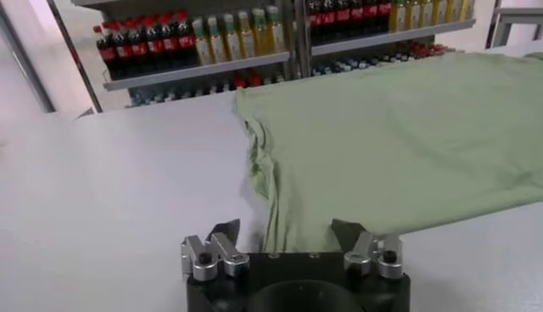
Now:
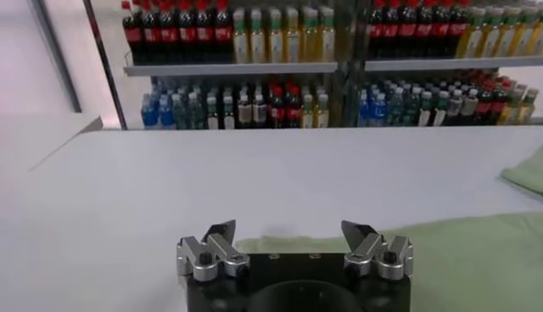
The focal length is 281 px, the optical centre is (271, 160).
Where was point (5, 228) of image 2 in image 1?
[47, 162]
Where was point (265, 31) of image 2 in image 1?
[223, 34]
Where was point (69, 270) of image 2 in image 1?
[93, 169]
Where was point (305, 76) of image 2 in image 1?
[266, 70]
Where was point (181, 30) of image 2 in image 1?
[149, 43]
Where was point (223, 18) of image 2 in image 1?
[184, 28]
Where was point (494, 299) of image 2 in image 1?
[335, 137]
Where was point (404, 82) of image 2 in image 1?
[352, 61]
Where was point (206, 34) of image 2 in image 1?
[171, 44]
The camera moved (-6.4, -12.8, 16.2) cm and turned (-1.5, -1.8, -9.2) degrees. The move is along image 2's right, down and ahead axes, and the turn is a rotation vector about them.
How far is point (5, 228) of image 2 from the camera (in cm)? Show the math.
In image 1: (47, 162)
Lens distortion: small
Without the rotation = (47, 162) rotated by (1.5, 1.8, 9.2) degrees = (64, 120)
Parallax in y = 120 - 228 = -108 px
Pixels from centre = 120 - 160 = -40 px
Depth = (focal length * move down - pixels from centre * move ahead) / parallax = (281 * (-12.8) - (-40) * 16.2) / (-108) = (-3596.8 - (-648)) / (-108) = -2948.8 / (-108) = 27.3 cm
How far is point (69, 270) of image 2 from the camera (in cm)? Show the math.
In image 1: (93, 169)
Lens distortion: small
Without the rotation = (93, 169) rotated by (1.5, 1.8, 9.2) degrees = (106, 134)
Parallax in y = 134 - 270 = -136 px
Pixels from centre = 134 - 160 = -26 px
Depth = (focal length * move down - pixels from centre * move ahead) / parallax = (281 * (-12.8) - (-26) * 16.2) / (-136) = (-3596.8 - (-421.2)) / (-136) = -3175.6 / (-136) = 23.3 cm
